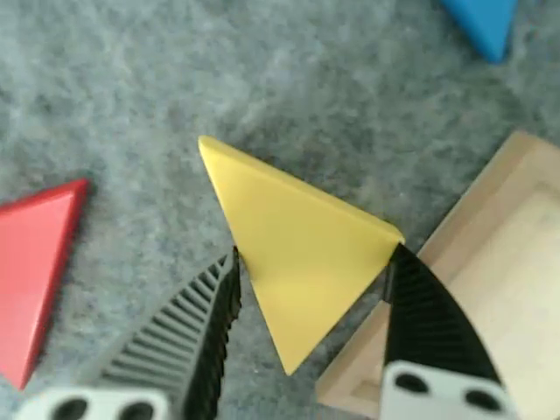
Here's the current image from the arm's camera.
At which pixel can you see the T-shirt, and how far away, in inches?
Not in the image.

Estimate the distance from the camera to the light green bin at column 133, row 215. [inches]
Not in view.

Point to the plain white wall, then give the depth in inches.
Plain white wall not found.

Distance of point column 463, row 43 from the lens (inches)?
4.0 in.

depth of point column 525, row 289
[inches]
5.5 in.

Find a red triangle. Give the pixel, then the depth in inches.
column 38, row 263, 4.8 in

